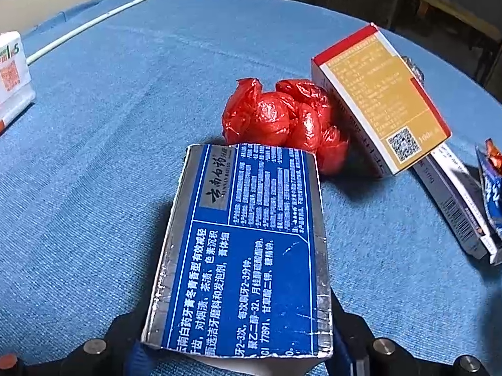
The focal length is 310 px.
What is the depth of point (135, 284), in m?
0.134
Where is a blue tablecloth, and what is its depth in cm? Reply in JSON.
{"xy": [34, 266], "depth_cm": 13.1}
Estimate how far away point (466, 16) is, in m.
1.545
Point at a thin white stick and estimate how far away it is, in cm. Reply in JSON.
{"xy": [85, 25], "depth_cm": 36.3}
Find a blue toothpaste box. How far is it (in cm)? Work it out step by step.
Pixel: (246, 251)
Endpoints: (164, 237), (328, 274)
Size in the image = √((328 − 164)² + (274 − 237)²) = 168 px
True size ≈ 5.7 cm
Distance from the camera = focal length × true size ÷ size in the image = 310 × 5.7 ÷ 168 = 10.5 cm
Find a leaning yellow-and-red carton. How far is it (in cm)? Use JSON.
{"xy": [384, 100], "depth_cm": 14.8}
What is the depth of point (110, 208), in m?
0.160
